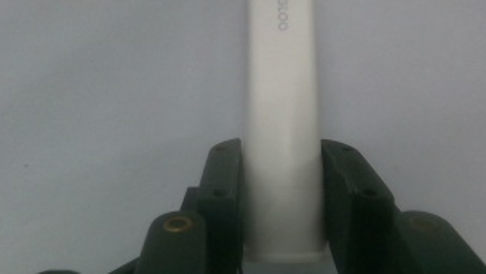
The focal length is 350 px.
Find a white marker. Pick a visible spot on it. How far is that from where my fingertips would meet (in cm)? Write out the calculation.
Where the fingertips would meet: at (277, 170), depth ~ 11.4 cm
White marker: at (282, 151), depth ~ 8.8 cm
Ahead = object depth - fingertip depth = 8.8 - 11.4 = -2.6 cm
Right of the fingertips ~ -0.1 cm
Down from the fingertips ~ -0.7 cm
Total distance = sqrt(ahead**2 + right**2 + down**2) = sqrt((-2.6)**2 + (-0.1)**2 + (-0.7)**2) = 2.7 cm
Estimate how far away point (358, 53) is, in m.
0.12
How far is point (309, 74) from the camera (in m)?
0.09
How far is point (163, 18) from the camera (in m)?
0.12
